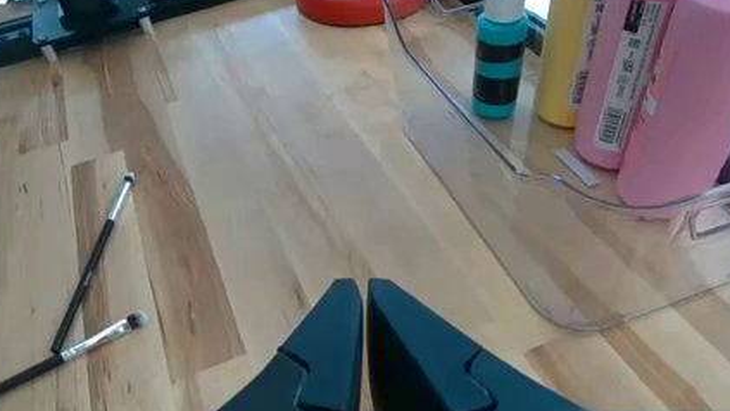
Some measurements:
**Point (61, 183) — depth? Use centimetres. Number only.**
42.4

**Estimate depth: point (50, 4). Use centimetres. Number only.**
61.0

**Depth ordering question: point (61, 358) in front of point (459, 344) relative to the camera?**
No

